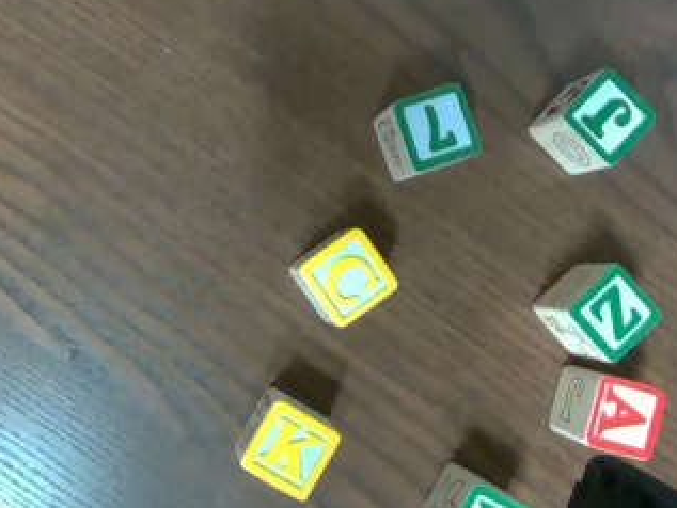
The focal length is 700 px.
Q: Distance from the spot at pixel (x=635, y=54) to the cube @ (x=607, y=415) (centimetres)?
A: around 16.6 cm
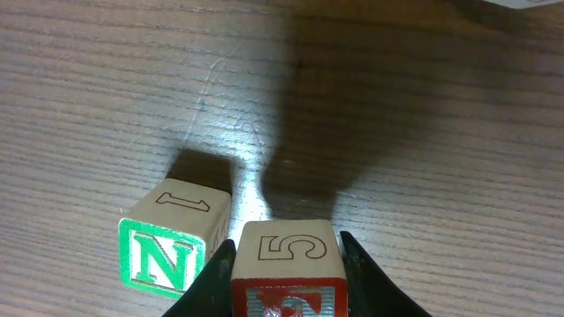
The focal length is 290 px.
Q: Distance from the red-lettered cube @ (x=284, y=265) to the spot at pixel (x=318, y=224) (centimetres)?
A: around 2.1 cm
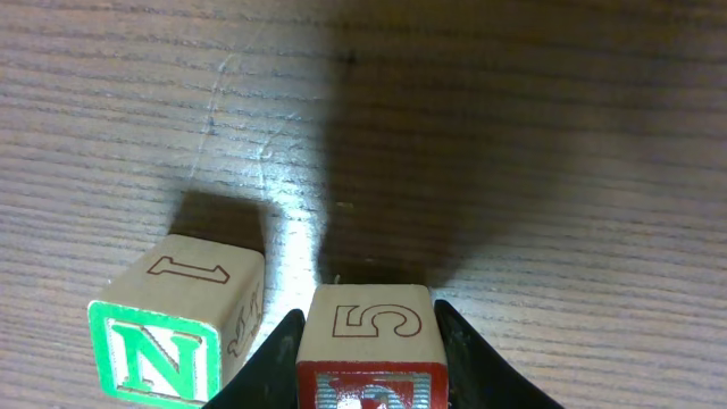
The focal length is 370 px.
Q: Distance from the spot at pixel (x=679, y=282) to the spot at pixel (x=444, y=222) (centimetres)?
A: around 6.5 cm
